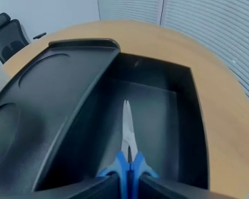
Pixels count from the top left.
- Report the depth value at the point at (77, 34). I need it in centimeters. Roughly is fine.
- 48 centimeters
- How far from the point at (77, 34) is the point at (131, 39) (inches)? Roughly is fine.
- 11 inches
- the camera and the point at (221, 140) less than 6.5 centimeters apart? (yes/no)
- no
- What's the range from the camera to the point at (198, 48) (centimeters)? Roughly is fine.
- 44 centimeters
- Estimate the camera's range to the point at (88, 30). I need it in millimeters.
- 515 millimeters
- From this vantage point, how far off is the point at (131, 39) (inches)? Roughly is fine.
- 16 inches
